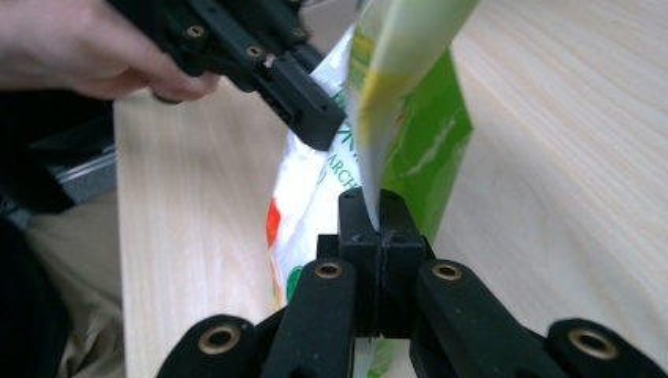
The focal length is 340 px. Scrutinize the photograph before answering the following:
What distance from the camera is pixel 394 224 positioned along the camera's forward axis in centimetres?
8.4

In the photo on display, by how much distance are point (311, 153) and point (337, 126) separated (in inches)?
0.92

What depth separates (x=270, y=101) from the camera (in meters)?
0.149

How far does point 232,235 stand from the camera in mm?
228

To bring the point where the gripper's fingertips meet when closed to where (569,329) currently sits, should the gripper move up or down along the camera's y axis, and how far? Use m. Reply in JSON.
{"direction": "down", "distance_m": 0.017}

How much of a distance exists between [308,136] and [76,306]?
0.331 metres

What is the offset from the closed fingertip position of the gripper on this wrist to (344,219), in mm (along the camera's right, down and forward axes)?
(-6, 1, -25)

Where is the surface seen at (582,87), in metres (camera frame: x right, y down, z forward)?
(0.181, -0.074, 0.248)

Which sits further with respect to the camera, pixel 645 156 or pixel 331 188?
pixel 645 156

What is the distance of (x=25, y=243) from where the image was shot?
1.114ft

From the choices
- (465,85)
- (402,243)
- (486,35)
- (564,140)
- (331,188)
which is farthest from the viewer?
(486,35)

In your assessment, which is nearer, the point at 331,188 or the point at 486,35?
the point at 331,188

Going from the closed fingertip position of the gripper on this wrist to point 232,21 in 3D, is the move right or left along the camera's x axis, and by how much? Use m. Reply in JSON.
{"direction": "left", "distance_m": 0.052}

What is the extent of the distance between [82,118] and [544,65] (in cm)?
121.0

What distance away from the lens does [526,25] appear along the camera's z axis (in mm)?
295

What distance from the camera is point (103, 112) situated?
40.93 inches

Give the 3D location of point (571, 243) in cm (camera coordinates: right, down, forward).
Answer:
(13.2, 3.0, 18.9)

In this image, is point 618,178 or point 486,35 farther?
point 486,35

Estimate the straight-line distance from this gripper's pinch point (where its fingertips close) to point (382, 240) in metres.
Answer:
0.036

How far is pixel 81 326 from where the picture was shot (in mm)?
320

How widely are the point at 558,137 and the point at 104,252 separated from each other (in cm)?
41.3

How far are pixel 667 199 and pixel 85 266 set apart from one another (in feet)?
1.536

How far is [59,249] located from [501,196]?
1.341ft

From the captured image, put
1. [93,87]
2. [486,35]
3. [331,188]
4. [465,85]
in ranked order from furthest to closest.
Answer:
[486,35], [465,85], [93,87], [331,188]

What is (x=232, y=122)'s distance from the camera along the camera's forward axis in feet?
0.945

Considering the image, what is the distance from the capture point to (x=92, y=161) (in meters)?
1.216

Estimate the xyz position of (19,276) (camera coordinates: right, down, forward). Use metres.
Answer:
(-0.278, 0.078, 0.301)
